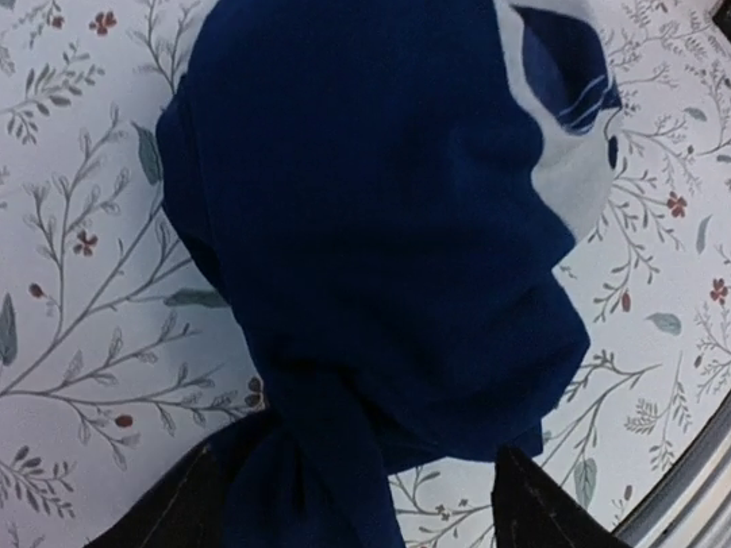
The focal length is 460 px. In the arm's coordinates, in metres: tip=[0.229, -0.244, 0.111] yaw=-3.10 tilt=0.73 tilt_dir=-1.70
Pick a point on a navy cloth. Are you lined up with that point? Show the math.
Navy cloth: pixel (381, 201)
Spot straight below the gripper: (332, 434)
Offset right in the image ≈ 0.010 m
Offset up in the image ≈ 0.072 m
Image right, in the arm's axes = (cos(yaw), sin(yaw)) = (cos(-3.10), sin(-3.10)) = (-0.999, -0.042)
Image up, in the arm's axes = (-sin(yaw), cos(yaw)) = (0.042, -0.999)
Move = offset right × image right + offset up × image up = 0.010 × (-0.999, -0.042) + 0.072 × (0.042, -0.999) = (-0.007, -0.072) m
New position = tip + move = (0.229, -0.244) + (-0.007, -0.072) = (0.222, -0.316) m
Distance to move = √((-0.007)² + (-0.072)²) = 0.072 m
Lined up (within 0.02 m)? 0.072 ≥ 0.02, so no
